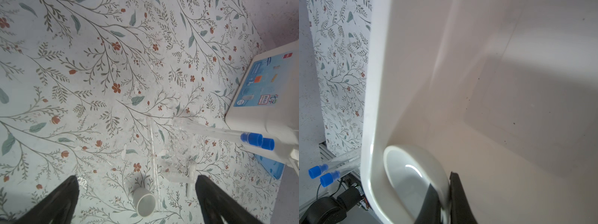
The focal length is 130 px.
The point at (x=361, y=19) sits twenty-nine centimetres from the camera.
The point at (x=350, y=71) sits thirty-six centimetres from the camera.
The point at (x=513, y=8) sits seventeen centimetres from the camera.
